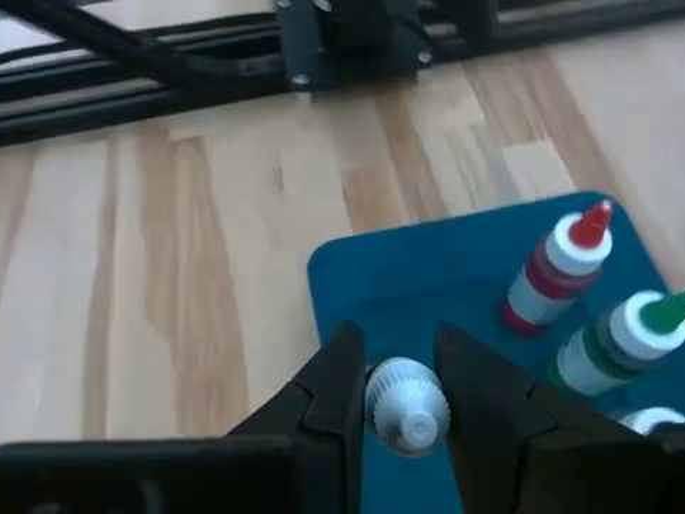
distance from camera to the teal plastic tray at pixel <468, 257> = 297 mm
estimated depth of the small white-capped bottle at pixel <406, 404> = 89 mm
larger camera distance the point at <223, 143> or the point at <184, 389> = The point at <223, 143>
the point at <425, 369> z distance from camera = 99 mm
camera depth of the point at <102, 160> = 391 mm
